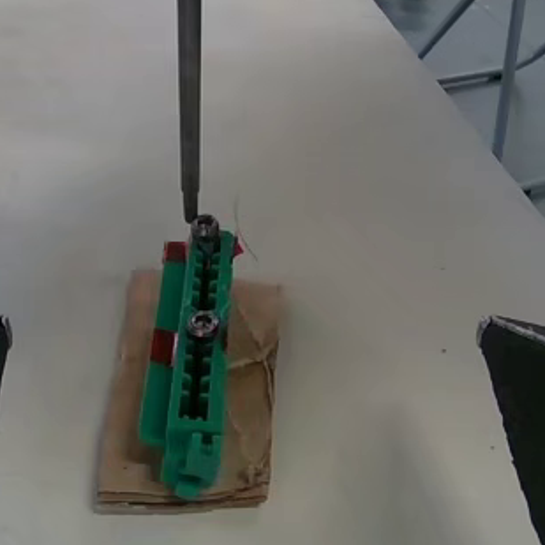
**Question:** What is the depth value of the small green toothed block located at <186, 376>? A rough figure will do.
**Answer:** 4 in.

